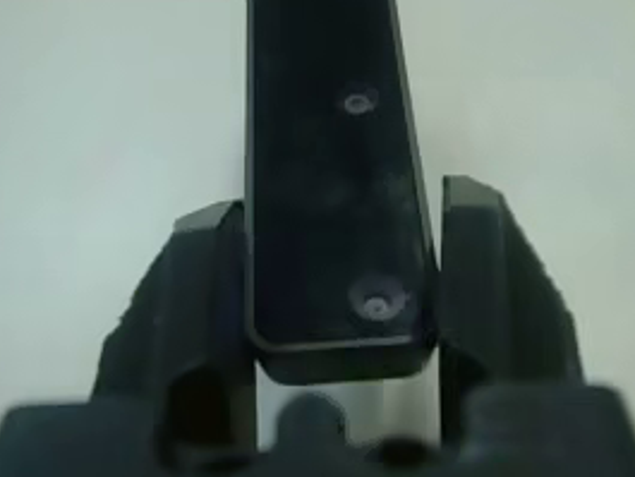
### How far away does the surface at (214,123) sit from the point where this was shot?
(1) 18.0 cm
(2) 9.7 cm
1

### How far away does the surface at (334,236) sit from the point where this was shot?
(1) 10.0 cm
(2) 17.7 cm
1

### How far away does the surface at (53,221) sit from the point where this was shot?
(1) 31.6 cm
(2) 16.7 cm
2

